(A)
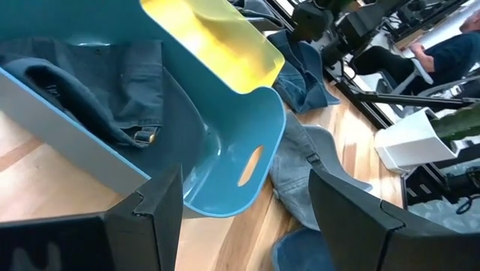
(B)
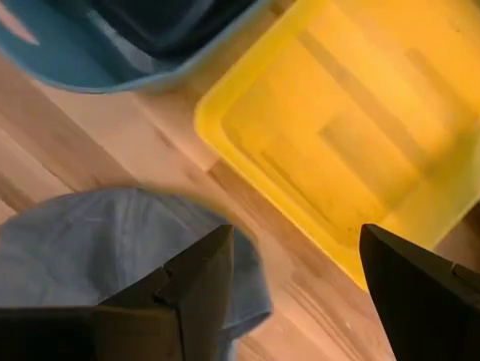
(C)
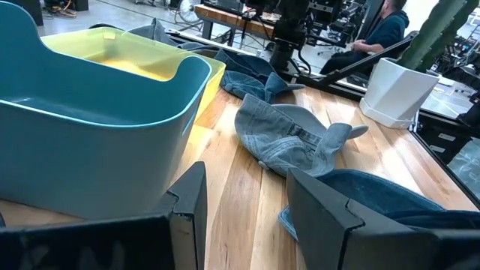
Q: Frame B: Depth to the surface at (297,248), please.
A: 28.2 cm, roughly.
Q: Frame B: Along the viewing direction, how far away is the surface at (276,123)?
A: The depth is 27.2 cm.
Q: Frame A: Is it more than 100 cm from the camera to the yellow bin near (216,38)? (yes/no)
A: no
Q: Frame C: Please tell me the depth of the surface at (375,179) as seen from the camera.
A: The camera is 28.9 cm from the surface at (375,179).
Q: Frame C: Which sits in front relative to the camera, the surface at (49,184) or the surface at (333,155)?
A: The surface at (49,184) is in front.
